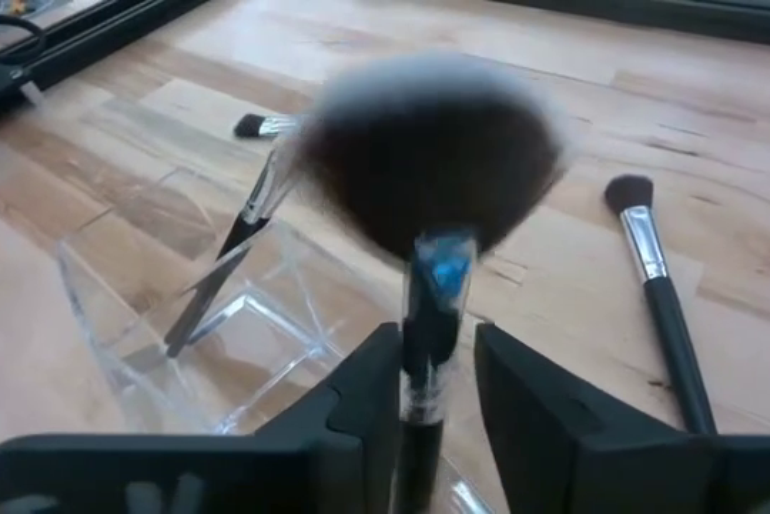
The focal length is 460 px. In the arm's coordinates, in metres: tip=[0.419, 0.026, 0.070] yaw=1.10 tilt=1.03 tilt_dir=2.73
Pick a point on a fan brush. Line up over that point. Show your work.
Fan brush: at (428, 159)
Spot straight below the gripper: (438, 338)
Offset right in the image ≈ -0.001 m
Offset up in the image ≈ 0.019 m
Image right, in the arm's axes = (cos(yaw), sin(yaw)) = (cos(1.10), sin(1.10)) = (0.454, 0.891)
Image up, in the arm's axes = (-sin(yaw), cos(yaw)) = (-0.891, 0.454)
Move = offset right × image right + offset up × image up = -0.001 × (0.454, 0.891) + 0.019 × (-0.891, 0.454) = (-0.017, 0.008) m
New position = tip + move = (0.419, 0.026) + (-0.017, 0.008) = (0.402, 0.034) m
Distance to move = √((-0.017)² + 0.008²) = 0.019 m
Lined up before moving (within 0.02 m)? 0.019 < 0.02, so yes
